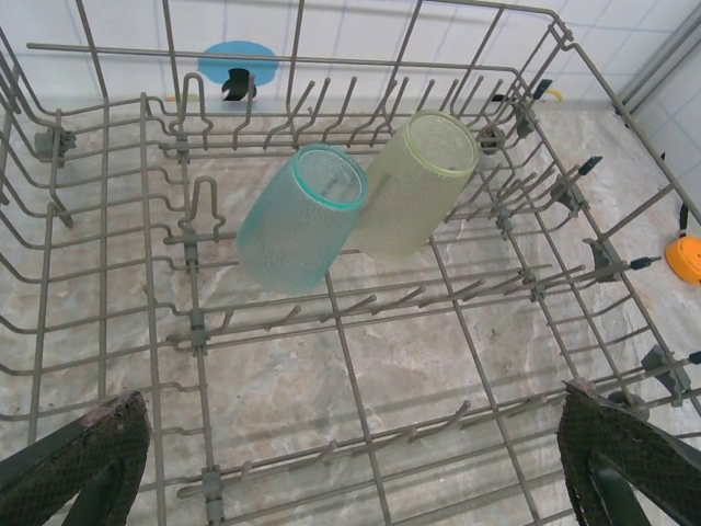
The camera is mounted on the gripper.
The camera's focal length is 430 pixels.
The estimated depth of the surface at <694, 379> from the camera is 0.443 m.
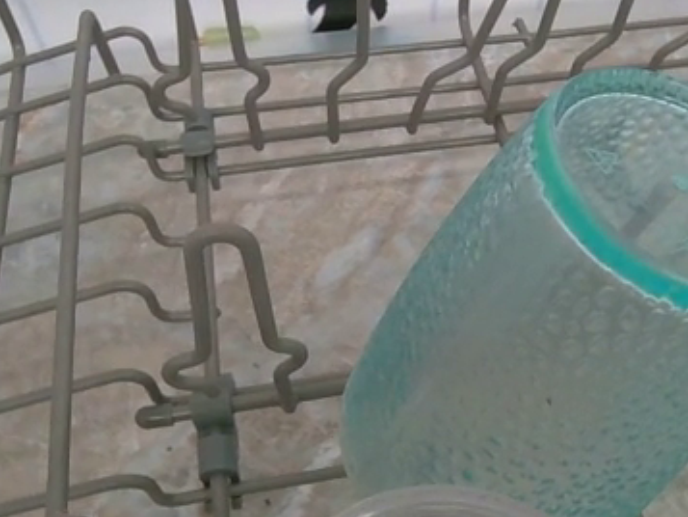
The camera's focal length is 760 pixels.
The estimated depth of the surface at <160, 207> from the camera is 0.306 m.
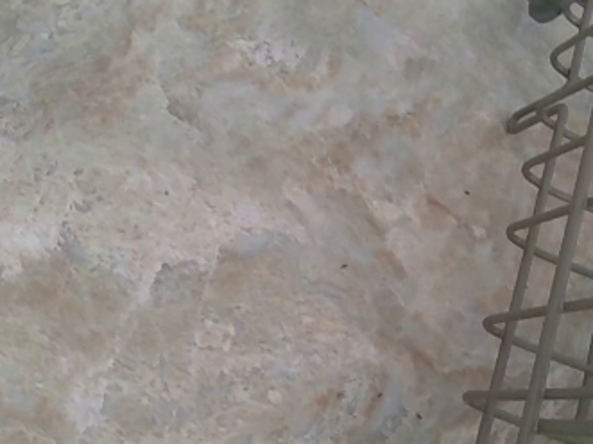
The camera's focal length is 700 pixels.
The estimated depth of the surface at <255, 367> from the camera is 0.257 m.
